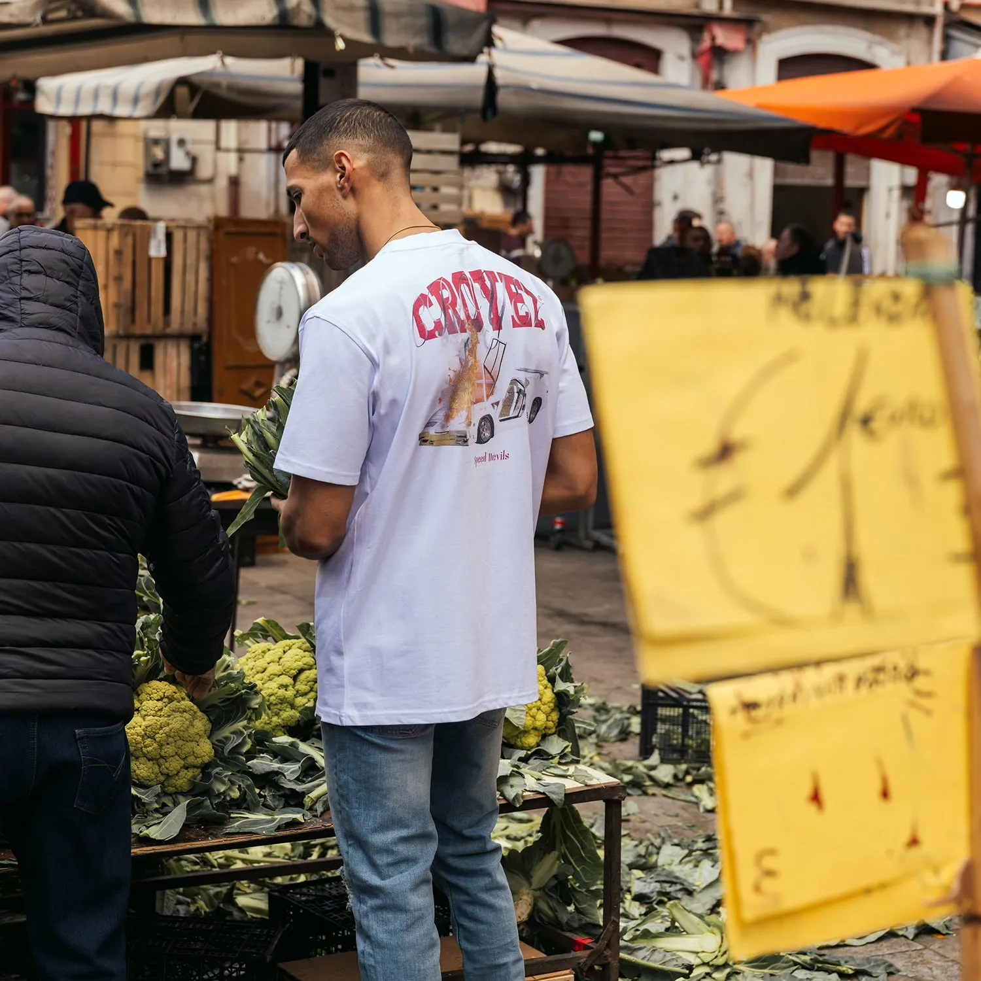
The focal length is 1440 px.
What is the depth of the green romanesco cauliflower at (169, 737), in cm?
305.7
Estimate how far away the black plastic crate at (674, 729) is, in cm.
530.5
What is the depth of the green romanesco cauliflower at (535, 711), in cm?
348.4
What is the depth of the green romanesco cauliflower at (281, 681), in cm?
341.0
